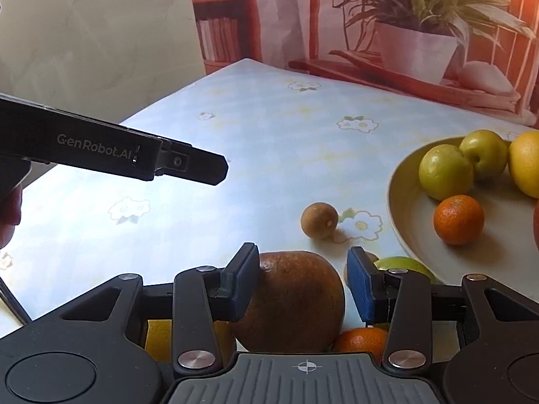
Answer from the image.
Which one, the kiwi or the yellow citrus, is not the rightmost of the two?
the kiwi

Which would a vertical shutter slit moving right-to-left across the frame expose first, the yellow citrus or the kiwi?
the yellow citrus

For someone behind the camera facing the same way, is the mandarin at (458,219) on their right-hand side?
yes

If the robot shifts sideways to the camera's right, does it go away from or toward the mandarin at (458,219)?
toward

